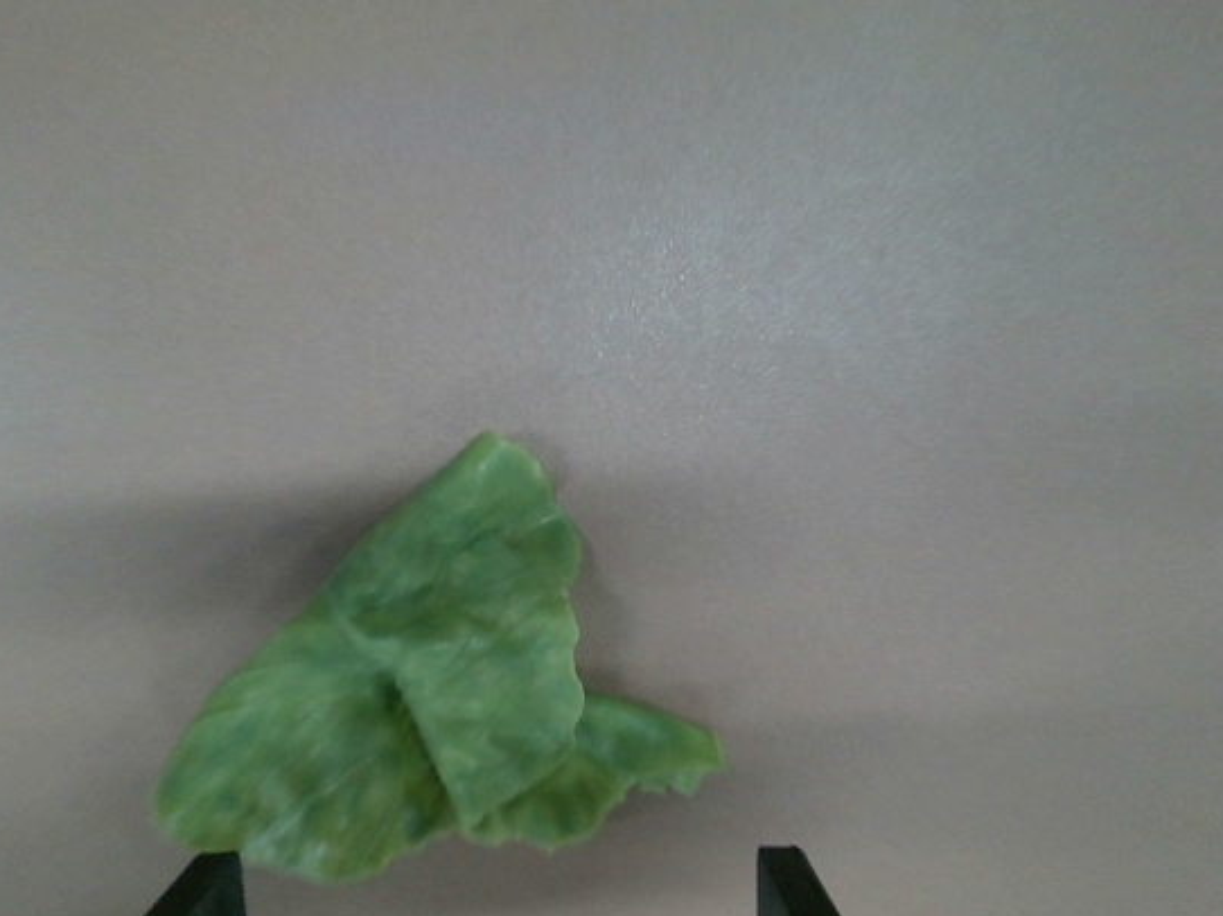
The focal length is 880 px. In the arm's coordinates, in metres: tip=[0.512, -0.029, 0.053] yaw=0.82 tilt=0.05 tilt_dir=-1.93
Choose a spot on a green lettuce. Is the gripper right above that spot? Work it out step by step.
Green lettuce: pixel (416, 709)
Spot straight below the gripper: (523, 759)
Gap right in the image ≈ -0.026 m
Gap up in the image ≈ 0.012 m
Image right, in the arm's axes = (cos(yaw), sin(yaw)) = (cos(0.82), sin(0.82)) = (0.682, 0.731)
Image up, in the arm's axes = (-sin(yaw), cos(yaw)) = (-0.731, 0.682)
Move = gap right × image right + gap up × image up = -0.026 × (0.682, 0.731) + 0.012 × (-0.731, 0.682) = (-0.027, -0.011) m
Target = tip + move = (0.512, -0.029) + (-0.027, -0.011) = (0.485, -0.040) m
Length of the move = √((-0.027)² + (-0.011)²) = 0.029 m
Lined up (within 0.02 m)? 0.029 ≥ 0.02, so no
